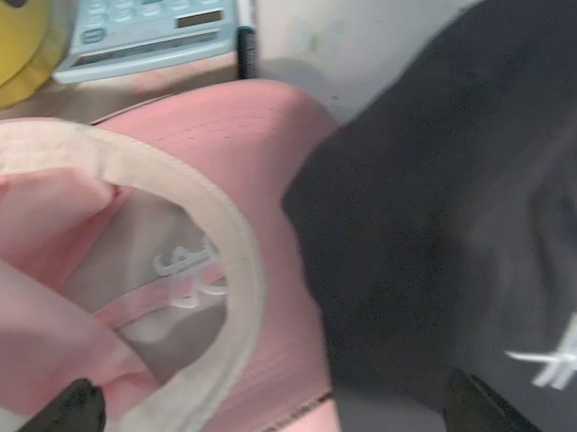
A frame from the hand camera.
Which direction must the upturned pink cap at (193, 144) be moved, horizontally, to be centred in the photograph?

Right

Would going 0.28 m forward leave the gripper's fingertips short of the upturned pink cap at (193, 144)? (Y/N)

N

